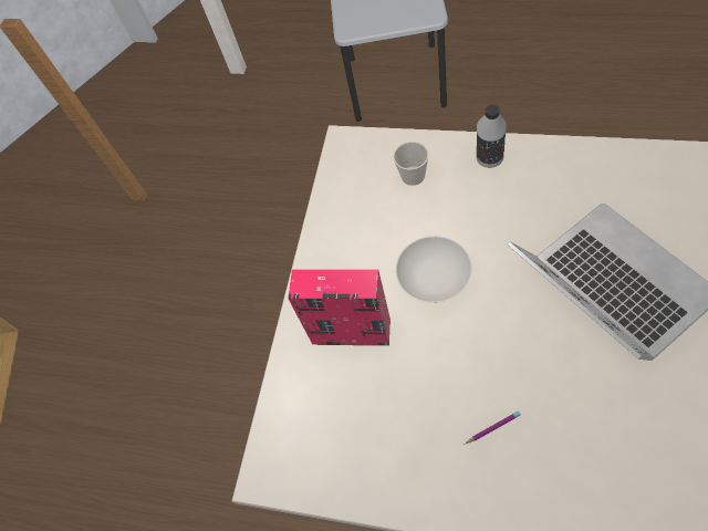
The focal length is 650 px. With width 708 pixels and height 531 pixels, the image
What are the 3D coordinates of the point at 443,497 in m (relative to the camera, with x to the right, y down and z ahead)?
(0.161, 0.420, 1.183)

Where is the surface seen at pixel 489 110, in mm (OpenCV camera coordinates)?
(290, -333, 1400)

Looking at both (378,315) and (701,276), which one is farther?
(701,276)

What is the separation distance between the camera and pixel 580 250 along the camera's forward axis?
136.9 cm

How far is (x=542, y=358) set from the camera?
1.28 meters

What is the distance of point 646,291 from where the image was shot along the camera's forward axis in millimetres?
1303

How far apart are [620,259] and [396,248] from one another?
18.38 inches

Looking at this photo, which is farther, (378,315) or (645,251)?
(645,251)

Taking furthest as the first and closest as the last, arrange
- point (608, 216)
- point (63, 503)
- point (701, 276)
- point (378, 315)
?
point (63, 503)
point (608, 216)
point (701, 276)
point (378, 315)

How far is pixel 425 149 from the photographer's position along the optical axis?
4.867 ft

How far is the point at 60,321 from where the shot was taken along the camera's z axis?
8.594 feet

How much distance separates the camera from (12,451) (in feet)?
7.79

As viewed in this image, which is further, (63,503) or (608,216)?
(63,503)

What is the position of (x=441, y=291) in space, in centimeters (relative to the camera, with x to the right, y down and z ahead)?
(18.6, 5.5, 138.0)

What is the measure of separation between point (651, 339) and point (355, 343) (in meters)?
0.57

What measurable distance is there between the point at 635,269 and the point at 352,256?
1.944ft

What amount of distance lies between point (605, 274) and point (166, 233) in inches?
76.20

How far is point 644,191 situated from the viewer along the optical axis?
1430 mm

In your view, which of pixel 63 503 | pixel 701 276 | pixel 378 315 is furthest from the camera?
pixel 63 503

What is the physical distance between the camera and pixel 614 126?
8.804ft

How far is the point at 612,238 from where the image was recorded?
1.37 m

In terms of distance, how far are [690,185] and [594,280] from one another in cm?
32.9

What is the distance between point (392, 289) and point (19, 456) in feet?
5.68
